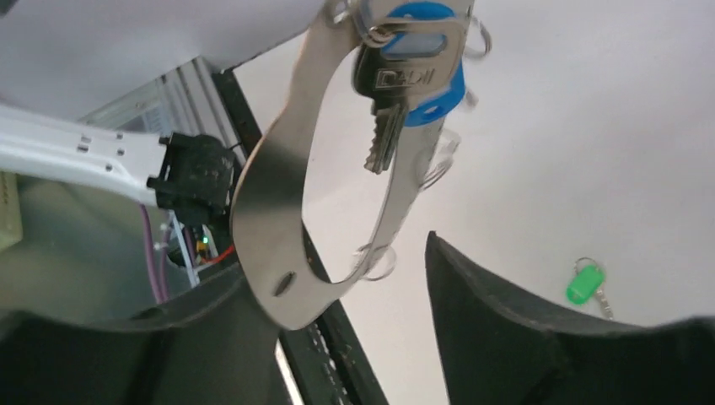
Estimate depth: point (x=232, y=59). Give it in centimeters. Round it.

66 centimeters.

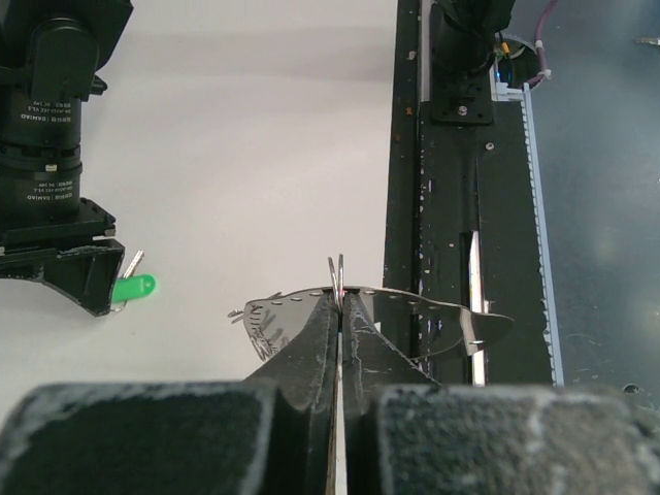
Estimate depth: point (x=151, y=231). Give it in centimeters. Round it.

47 centimeters.

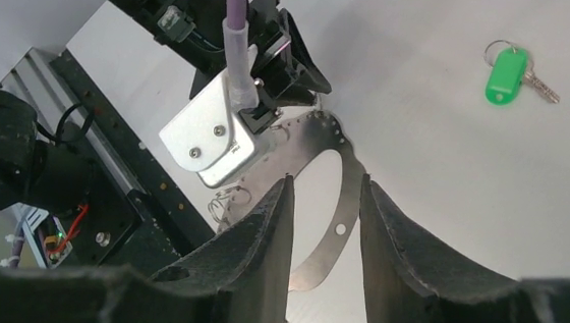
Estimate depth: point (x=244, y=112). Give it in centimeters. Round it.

23 centimeters.

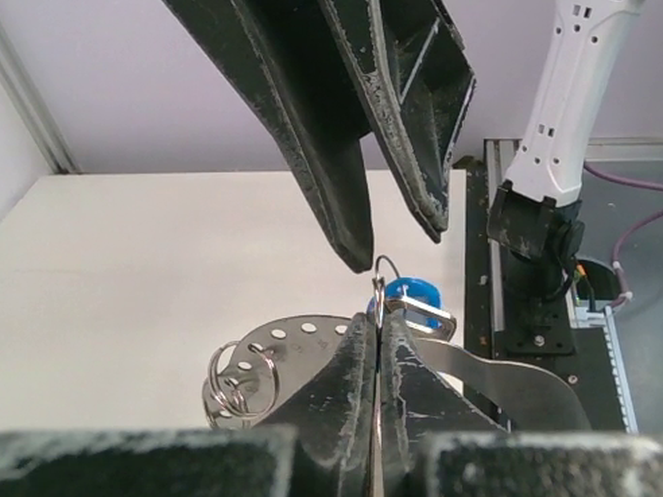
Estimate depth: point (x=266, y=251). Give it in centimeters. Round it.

79 centimeters.

